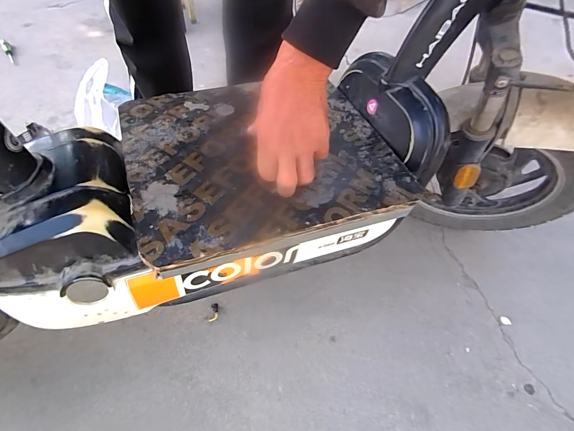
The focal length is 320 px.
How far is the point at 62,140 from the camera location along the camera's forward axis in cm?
37.6

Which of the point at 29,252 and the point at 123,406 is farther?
the point at 123,406

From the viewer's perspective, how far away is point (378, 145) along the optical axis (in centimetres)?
46.8

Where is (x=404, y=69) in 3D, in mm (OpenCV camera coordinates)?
(150, -192, 445)

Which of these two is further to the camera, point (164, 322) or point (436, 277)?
point (436, 277)

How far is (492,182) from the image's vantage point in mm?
678

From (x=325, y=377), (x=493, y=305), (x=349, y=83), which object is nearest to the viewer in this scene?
(x=349, y=83)

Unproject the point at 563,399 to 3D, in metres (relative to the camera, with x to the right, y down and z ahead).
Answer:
(0.486, 0.326, 0.638)

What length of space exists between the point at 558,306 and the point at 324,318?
51.4 centimetres

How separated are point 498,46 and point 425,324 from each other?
0.51 metres

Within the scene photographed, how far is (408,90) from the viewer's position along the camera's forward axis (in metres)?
0.45

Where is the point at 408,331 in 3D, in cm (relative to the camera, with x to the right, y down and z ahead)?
(23.9, 23.3, 68.4)

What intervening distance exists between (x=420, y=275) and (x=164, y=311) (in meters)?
0.56

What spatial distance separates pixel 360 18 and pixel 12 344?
0.77 meters

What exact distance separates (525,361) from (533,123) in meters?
0.45

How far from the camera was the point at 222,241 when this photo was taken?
0.34m

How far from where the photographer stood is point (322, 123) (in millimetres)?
367

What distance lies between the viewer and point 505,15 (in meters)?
0.43

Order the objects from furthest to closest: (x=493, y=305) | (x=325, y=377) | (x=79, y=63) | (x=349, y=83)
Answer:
(x=79, y=63), (x=493, y=305), (x=325, y=377), (x=349, y=83)

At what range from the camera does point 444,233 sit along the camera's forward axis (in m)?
0.84

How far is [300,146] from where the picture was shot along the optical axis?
36.4 cm

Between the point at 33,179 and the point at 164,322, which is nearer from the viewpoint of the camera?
the point at 33,179

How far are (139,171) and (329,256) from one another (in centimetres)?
30.8
